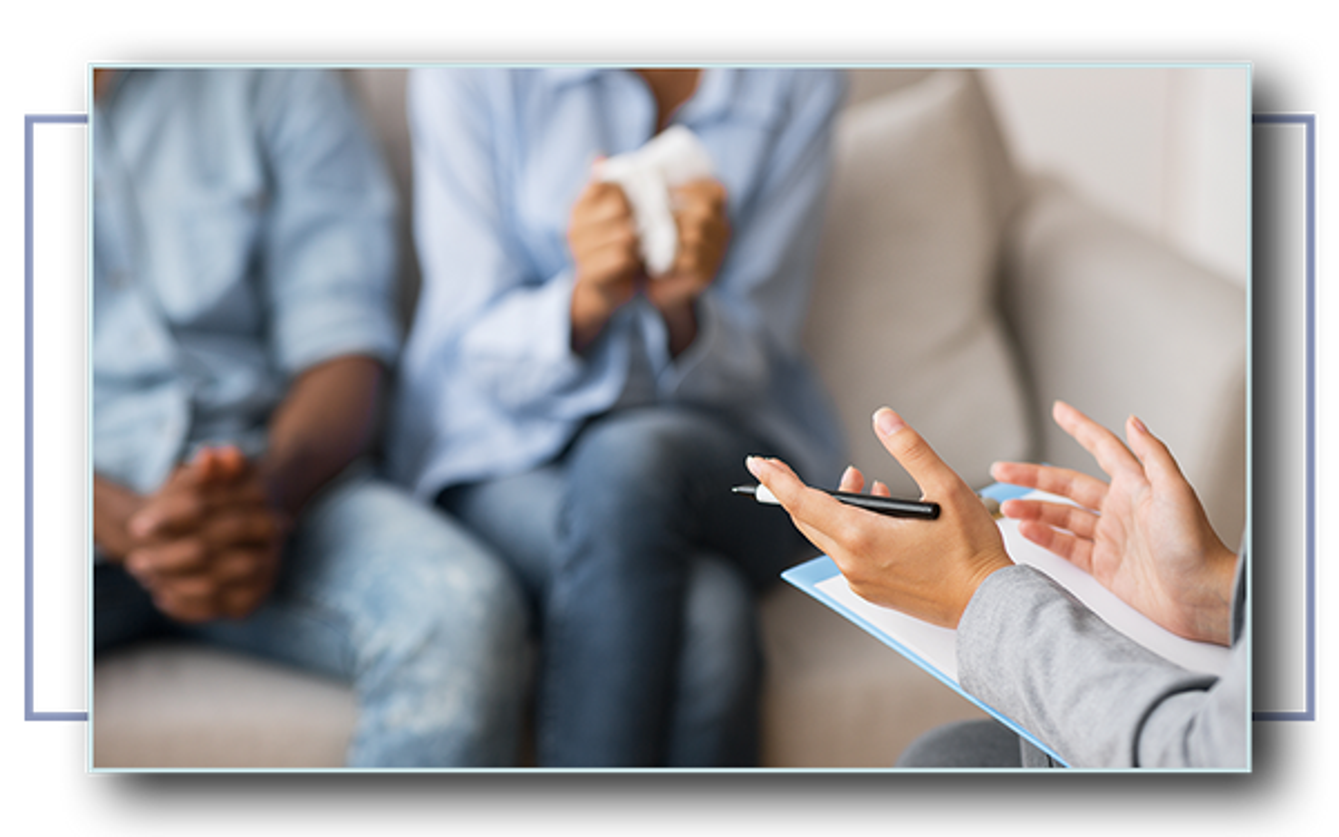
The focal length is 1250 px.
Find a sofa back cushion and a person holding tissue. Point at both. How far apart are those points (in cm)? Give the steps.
Sofa back cushion: at (918, 280), depth ≈ 149.9 cm
Person holding tissue: at (619, 376), depth ≈ 139.3 cm
Difference across the image ≈ 37.4 cm
Depth difference = 149.9 − 139.3 = 10.6 cm
Straight-line distance = √(difference across the image² + depth difference²) = √(37.4² + 10.6²) = 38.9 cm
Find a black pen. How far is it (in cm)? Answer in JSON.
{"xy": [858, 503], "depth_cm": 84.7}
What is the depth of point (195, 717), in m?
1.254
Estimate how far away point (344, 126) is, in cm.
147.7
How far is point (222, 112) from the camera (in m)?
1.420
